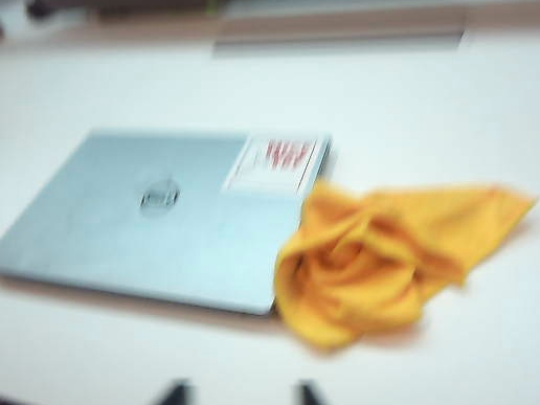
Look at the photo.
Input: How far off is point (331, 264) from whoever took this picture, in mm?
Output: about 386 millimetres
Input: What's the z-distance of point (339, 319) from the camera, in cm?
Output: about 36.5 centimetres
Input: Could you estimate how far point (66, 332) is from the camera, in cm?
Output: about 44.5 centimetres
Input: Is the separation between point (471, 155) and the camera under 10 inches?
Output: no
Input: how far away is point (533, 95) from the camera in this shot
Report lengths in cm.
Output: about 50.9 centimetres
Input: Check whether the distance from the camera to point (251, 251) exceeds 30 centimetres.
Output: yes
